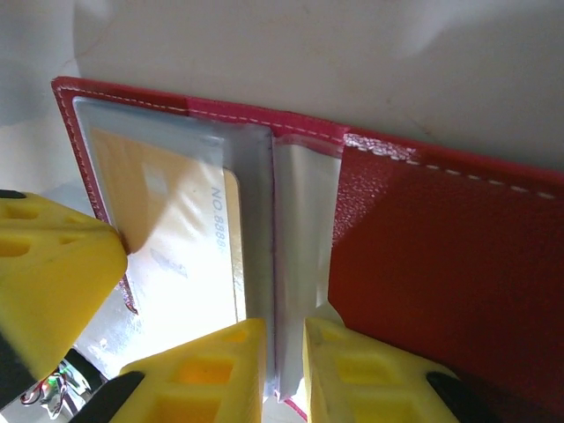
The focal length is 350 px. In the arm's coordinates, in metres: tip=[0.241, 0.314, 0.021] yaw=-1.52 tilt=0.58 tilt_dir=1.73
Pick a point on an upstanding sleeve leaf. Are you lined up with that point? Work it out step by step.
Upstanding sleeve leaf: pixel (291, 220)
Spot straight below the gripper: (292, 326)
Error right in the image ≈ -0.001 m
Error up in the image ≈ 0.035 m
Image right, in the arm's axes = (cos(yaw), sin(yaw)) = (cos(-1.52), sin(-1.52)) = (0.051, -0.999)
Image up, in the arm's axes = (-sin(yaw), cos(yaw)) = (0.999, 0.051)
Move = error right * image right + error up * image up = -0.001 * (0.051, -0.999) + 0.035 * (0.999, 0.051) = (0.035, 0.003) m
New position = tip + move = (0.241, 0.314) + (0.035, 0.003) = (0.276, 0.317) m
Length of the move = sqrt(0.035^2 + 0.003^2) = 0.035 m
Lined up (within 0.02 m)? 0.035 >= 0.02, so no
